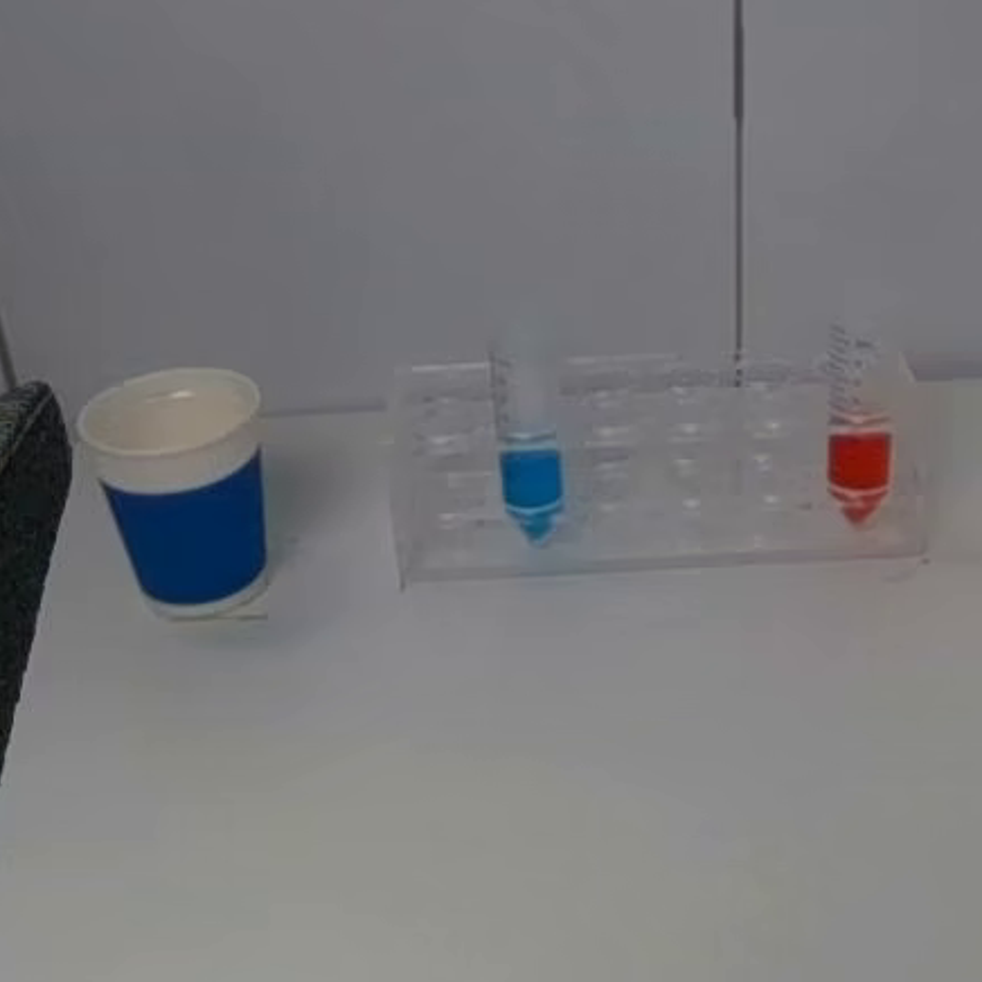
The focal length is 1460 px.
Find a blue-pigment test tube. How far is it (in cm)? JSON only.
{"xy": [521, 372], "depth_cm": 66.6}
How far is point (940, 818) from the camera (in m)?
0.510
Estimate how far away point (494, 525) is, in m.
0.666
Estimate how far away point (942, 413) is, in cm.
76.3
